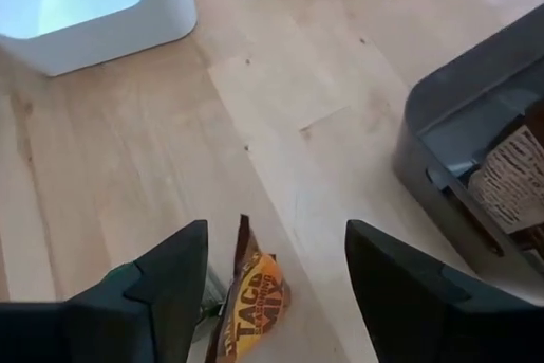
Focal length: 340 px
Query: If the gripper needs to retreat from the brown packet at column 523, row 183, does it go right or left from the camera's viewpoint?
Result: Left
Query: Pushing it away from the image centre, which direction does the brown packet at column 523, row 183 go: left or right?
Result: Right
